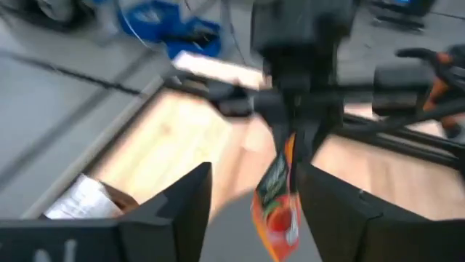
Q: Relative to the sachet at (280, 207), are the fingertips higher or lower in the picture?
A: In the picture, the fingertips appear higher than the sachet at (280, 207).
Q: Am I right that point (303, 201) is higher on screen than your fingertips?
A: No.
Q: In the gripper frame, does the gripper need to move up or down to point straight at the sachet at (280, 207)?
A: Shift down.
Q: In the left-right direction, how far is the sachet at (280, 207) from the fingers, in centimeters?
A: Roughly 2.2 cm to the right.
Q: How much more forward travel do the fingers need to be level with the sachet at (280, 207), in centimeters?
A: 4.0 cm or so.
